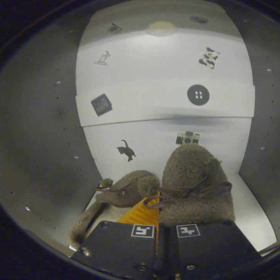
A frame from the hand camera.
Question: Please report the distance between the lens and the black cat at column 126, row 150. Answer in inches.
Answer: 10.0 in or so.

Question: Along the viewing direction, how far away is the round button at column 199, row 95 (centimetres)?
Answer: 18.3 cm, roughly.

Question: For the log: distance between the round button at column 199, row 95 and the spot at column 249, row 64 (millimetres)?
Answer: About 150 mm, straight-line.

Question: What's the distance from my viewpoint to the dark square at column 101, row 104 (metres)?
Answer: Maybe 0.227 m.

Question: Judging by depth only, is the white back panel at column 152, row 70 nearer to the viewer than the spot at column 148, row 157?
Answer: Yes.

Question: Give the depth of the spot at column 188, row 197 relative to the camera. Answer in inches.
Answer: Around 3.8 in.

